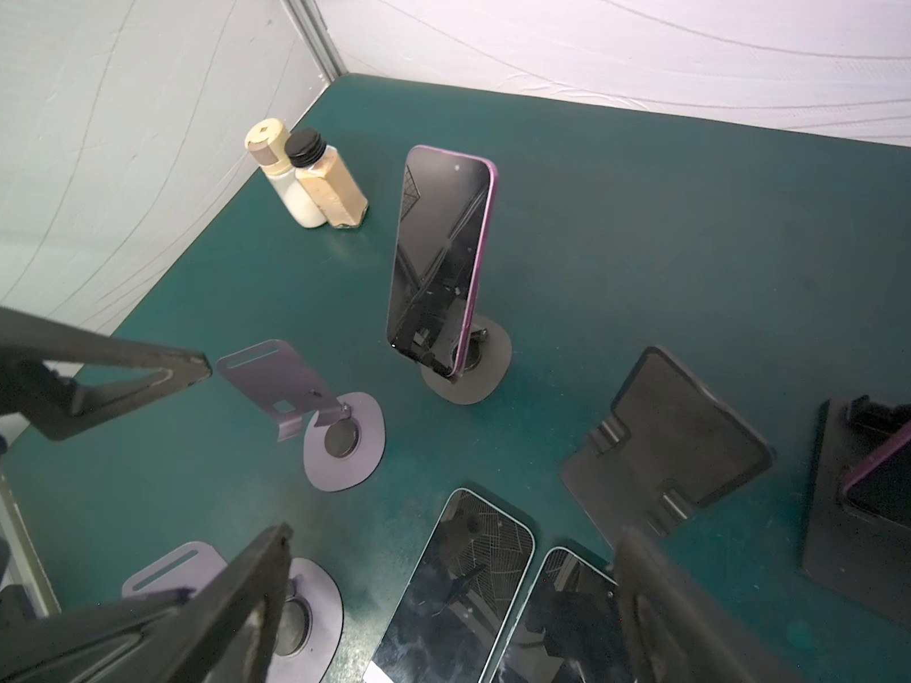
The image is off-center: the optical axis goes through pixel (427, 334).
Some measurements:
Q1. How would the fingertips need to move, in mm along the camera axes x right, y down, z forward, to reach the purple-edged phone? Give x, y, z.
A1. [-6, -99, 176]

